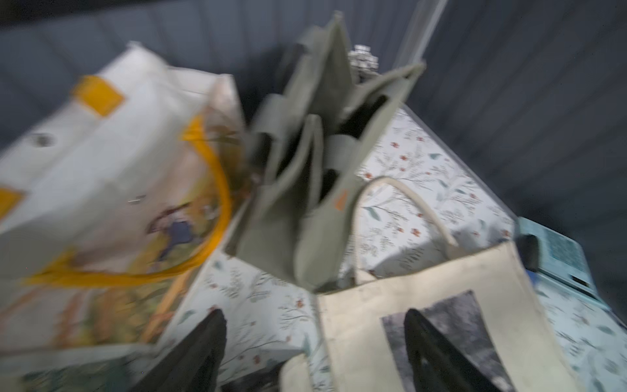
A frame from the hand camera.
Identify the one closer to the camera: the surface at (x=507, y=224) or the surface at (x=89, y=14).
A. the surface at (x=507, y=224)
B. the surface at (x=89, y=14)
B
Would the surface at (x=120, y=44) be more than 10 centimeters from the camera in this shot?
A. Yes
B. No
A
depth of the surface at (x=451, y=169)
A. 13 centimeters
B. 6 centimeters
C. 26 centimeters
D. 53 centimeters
D
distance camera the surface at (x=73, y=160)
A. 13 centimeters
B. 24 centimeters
B
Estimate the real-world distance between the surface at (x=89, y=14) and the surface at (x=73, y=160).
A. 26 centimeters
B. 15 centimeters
B
